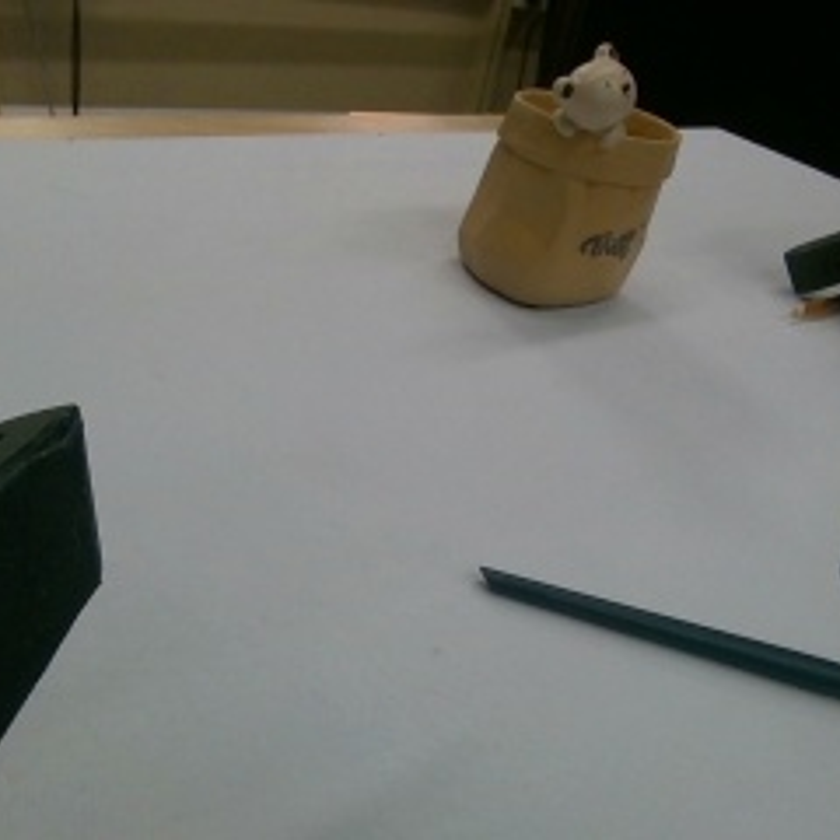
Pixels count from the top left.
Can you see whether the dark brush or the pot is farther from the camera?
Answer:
the pot
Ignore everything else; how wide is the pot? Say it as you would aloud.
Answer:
eight centimetres
